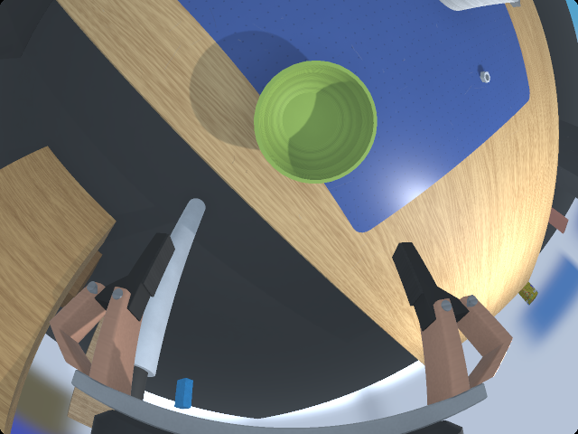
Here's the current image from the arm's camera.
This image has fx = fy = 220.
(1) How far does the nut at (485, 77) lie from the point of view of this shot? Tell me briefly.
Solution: Maybe 14.8 centimetres.
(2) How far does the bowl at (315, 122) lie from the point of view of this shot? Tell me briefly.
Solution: Maybe 16.8 centimetres.
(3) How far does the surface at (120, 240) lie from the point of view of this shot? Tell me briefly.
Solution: Maybe 103.6 centimetres.
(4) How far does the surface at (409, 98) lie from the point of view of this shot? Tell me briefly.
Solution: Maybe 16.6 centimetres.
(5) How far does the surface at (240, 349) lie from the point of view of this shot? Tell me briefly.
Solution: Maybe 172.2 centimetres.
